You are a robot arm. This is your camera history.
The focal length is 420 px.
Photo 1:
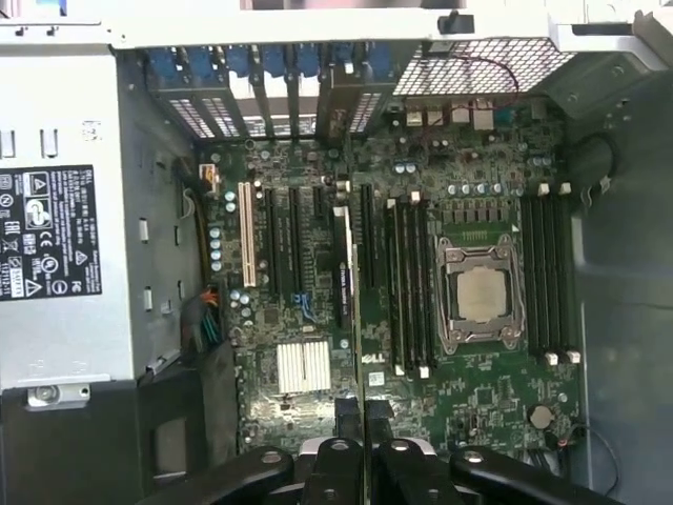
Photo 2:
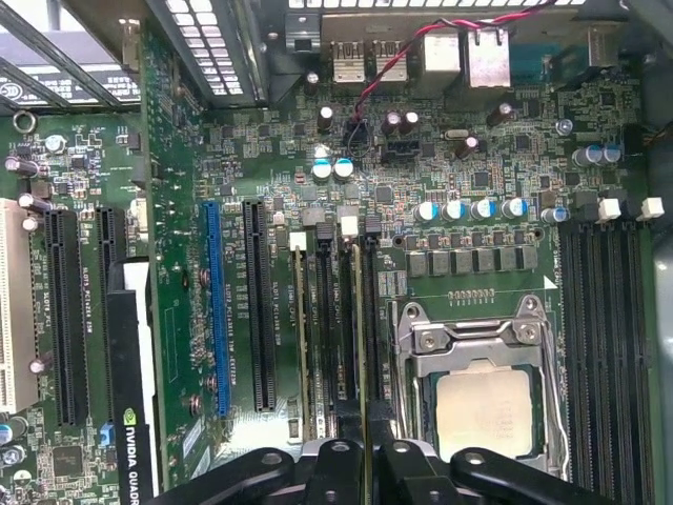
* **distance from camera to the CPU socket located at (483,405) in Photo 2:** 0.184m
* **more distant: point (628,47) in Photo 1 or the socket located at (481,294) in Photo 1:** the socket located at (481,294) in Photo 1
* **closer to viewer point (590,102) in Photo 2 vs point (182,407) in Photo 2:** point (182,407) in Photo 2
